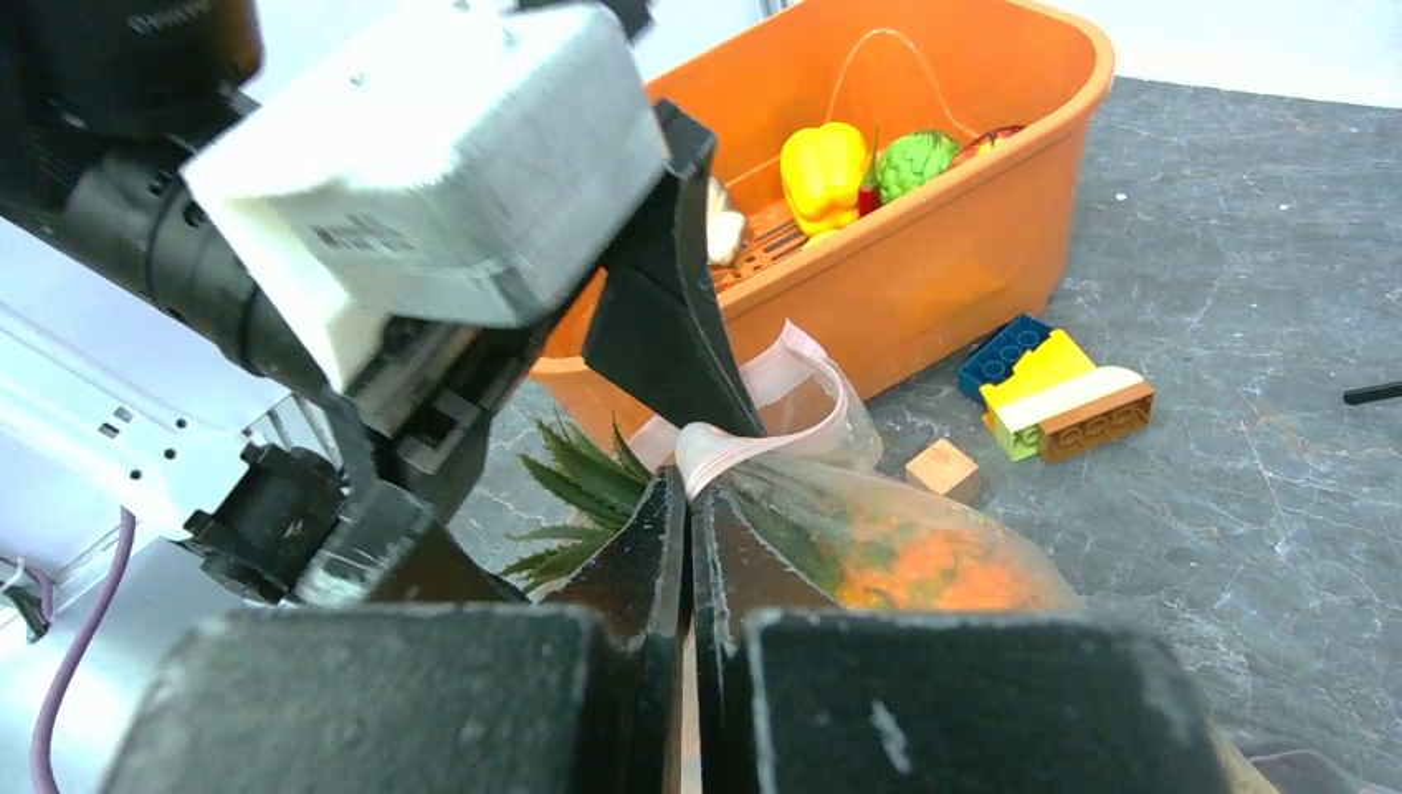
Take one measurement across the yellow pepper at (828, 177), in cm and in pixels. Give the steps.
Physical span ≈ 6.3 cm
Edge pixels: (785, 188), (866, 168)
Span in the image = √((866 - 785)² + (188 - 168)²) = 83 px
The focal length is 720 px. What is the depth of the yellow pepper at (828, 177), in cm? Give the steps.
Distance = focal length · physical span / span in the image = 720 · 6.3 / 83 = 54.7 cm
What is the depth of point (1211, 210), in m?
0.500
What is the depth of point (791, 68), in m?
0.566
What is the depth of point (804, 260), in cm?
35.0
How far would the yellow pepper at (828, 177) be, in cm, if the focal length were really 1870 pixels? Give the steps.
Distance = focal length · physical span / span in the image = 1870 · 6.3 / 83 = 141.9 cm
